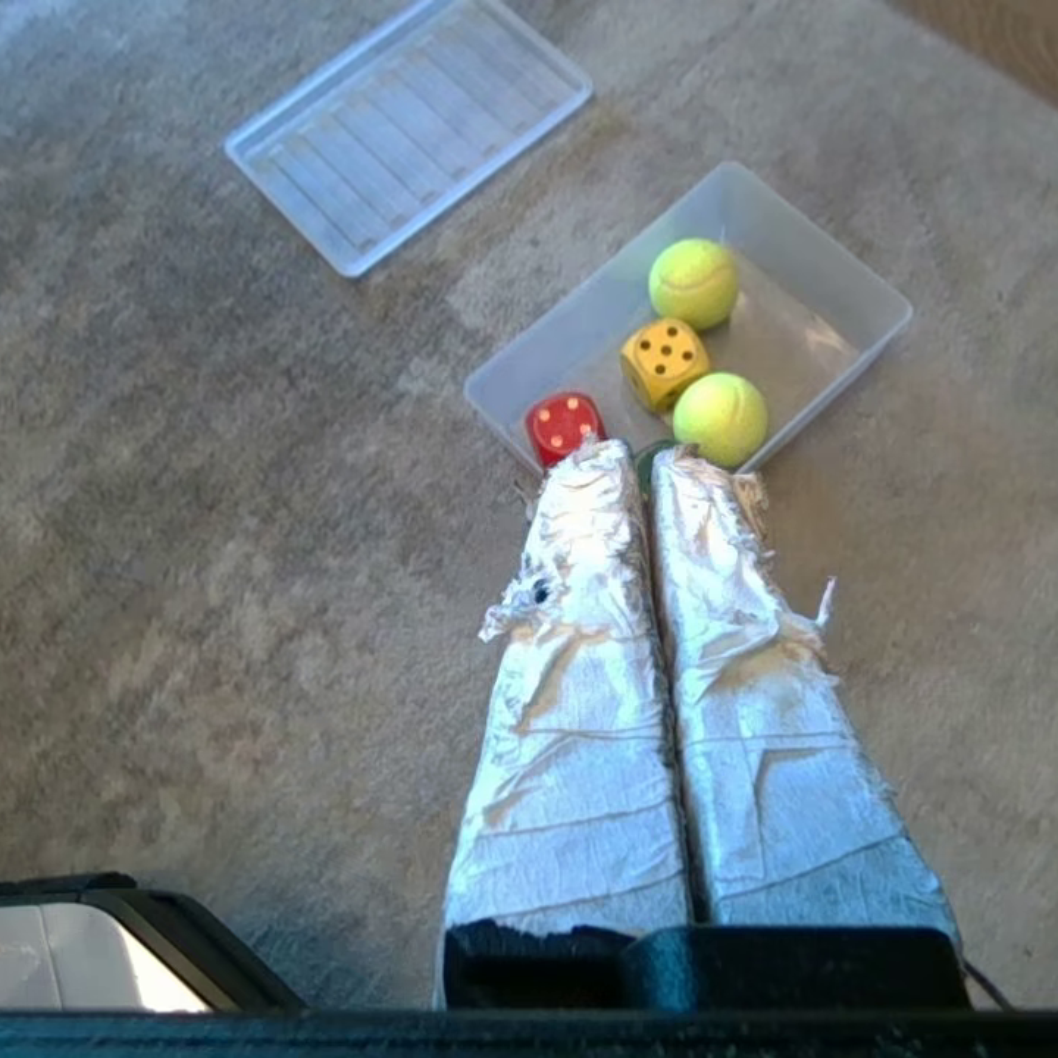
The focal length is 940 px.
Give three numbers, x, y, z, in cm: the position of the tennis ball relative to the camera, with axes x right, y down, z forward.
(9.9, -18.7, 68.0)
